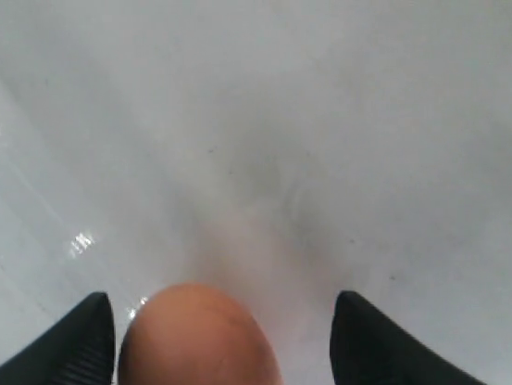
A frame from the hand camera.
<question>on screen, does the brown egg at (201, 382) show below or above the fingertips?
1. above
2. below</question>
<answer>2. below</answer>
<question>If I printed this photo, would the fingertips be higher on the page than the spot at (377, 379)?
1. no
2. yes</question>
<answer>2. yes</answer>
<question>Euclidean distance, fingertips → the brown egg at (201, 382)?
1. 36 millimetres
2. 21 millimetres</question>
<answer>2. 21 millimetres</answer>
